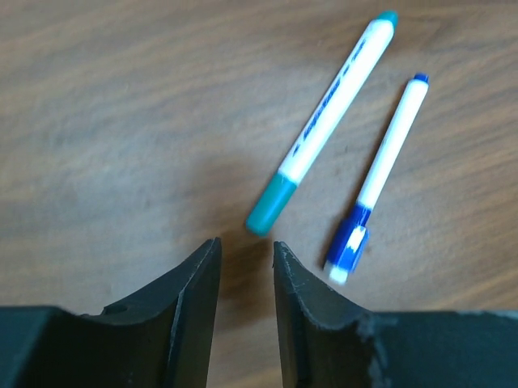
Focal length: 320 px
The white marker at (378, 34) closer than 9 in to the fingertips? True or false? True.
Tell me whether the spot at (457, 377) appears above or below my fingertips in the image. Below.
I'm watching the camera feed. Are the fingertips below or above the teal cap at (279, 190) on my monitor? Below.
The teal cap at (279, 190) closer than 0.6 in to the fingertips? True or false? False.
